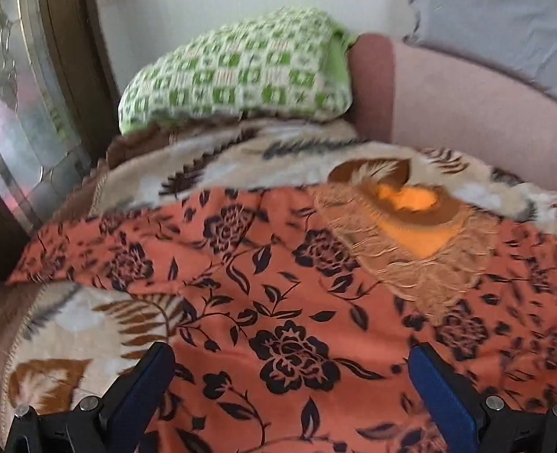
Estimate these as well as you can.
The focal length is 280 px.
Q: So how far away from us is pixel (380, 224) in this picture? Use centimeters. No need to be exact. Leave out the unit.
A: 31
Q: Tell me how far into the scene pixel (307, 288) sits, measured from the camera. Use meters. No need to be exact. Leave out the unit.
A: 0.25
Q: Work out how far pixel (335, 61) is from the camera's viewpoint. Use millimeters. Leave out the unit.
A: 506
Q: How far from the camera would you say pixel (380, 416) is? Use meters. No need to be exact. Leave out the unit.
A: 0.15
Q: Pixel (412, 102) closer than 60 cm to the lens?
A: Yes
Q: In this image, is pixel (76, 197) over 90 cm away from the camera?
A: No
